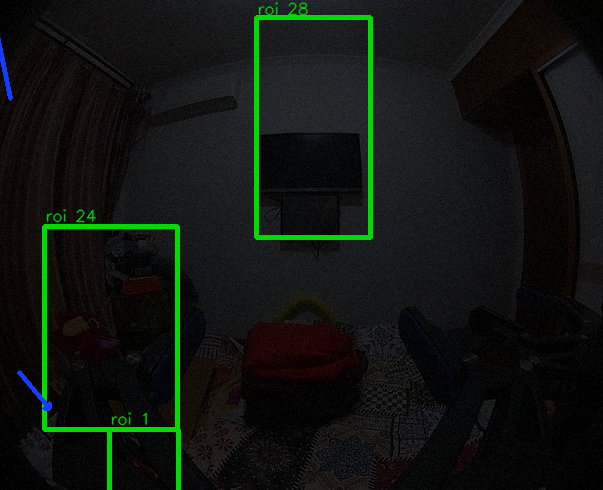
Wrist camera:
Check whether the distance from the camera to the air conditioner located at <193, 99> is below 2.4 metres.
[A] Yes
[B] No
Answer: A
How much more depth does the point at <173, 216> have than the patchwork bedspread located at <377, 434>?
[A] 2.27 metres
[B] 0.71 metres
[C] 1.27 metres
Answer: C
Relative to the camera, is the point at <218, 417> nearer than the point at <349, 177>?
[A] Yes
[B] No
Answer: A
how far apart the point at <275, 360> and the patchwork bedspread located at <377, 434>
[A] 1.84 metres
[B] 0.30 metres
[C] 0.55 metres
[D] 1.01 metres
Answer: B
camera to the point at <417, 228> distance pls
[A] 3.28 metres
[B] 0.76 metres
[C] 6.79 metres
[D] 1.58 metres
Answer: D
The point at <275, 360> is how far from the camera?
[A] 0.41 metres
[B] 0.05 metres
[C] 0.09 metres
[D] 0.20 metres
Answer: A
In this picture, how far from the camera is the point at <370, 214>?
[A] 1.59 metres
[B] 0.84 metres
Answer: A
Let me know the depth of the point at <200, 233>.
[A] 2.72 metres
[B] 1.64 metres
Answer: B
